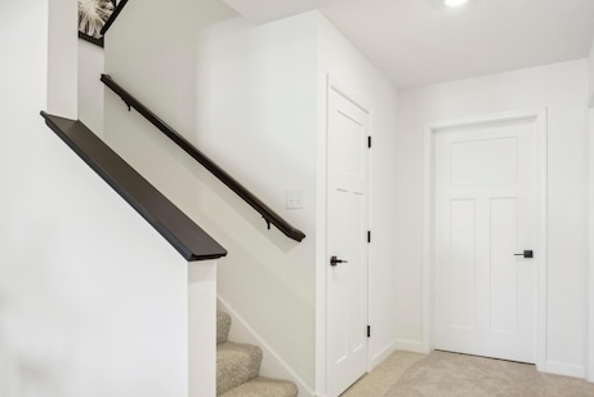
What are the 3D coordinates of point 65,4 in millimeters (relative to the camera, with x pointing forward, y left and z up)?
(2149, 1106, 923)

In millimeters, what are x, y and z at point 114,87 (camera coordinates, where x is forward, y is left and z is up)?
(3283, 1334, 810)

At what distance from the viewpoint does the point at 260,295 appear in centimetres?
272

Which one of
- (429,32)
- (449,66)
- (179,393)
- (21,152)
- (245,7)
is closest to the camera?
(179,393)

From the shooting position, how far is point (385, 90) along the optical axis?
3.89 meters

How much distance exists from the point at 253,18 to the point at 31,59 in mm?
1254

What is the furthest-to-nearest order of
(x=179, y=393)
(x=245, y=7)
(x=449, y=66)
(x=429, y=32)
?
(x=449, y=66)
(x=429, y=32)
(x=245, y=7)
(x=179, y=393)

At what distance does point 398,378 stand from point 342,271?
959 mm

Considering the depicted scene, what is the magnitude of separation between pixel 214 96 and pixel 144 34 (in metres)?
0.90

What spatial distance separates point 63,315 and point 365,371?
221 centimetres

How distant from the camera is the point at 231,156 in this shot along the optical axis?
287cm

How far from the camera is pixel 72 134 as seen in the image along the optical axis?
75.4 inches

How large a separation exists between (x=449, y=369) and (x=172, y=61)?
303 cm

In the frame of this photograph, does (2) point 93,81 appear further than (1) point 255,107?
Yes

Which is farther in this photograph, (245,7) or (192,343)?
(245,7)

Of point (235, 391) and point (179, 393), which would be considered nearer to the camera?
point (179, 393)

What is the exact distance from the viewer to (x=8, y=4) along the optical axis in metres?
2.23

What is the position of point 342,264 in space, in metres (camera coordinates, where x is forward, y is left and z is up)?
(2.97, -0.28, -0.43)

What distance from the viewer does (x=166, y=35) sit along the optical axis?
10.7 feet

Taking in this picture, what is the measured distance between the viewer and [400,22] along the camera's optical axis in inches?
114

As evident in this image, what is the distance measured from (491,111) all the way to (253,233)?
7.55 feet

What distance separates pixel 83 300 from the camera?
5.99ft

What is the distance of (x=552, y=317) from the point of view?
360cm
